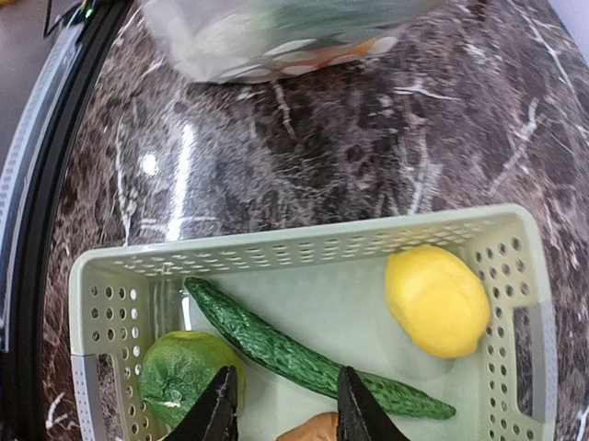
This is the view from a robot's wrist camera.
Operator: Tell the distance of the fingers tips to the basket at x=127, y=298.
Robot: Around 6.4 inches, I'd say.
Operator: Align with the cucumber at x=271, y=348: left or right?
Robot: Left!
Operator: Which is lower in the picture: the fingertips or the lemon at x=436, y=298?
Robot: In the picture, the fingertips appear lower than the lemon at x=436, y=298.
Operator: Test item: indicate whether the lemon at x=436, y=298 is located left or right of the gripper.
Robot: Going by the photo, right.
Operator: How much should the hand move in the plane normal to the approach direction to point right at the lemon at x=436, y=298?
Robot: You'd move 3.6 inches right and 1.2 inches down.
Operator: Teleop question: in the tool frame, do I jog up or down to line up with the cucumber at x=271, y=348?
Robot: You'd move down.
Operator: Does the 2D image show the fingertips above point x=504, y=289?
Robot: No.
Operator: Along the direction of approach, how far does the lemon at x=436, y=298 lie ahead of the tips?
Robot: Around 2.9 inches forward.
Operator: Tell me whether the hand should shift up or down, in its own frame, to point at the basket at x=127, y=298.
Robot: The gripper should go down.
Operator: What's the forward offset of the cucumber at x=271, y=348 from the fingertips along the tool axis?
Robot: Approximately 3.2 inches.
